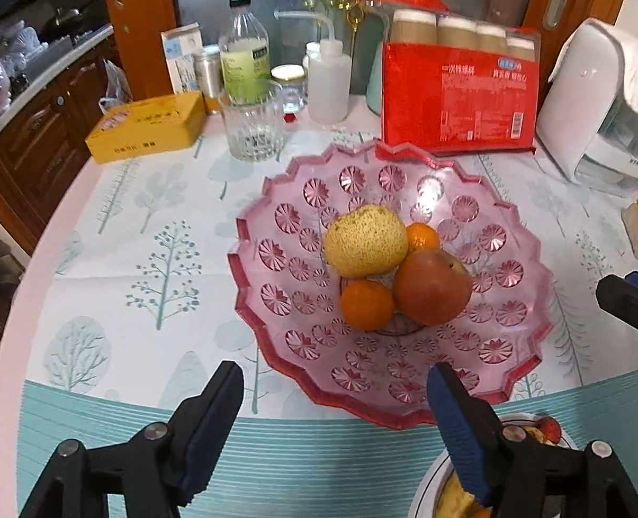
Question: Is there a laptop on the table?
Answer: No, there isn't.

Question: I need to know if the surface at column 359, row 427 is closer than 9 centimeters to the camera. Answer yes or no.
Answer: no

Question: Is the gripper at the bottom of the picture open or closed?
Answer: The gripper is open, with its jaws spread apart.

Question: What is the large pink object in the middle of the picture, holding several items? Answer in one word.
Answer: Bowl

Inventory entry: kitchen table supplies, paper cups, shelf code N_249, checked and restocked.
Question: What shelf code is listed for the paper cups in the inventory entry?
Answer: N_249

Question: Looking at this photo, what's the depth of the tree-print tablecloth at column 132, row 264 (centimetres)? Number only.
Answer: 31.7

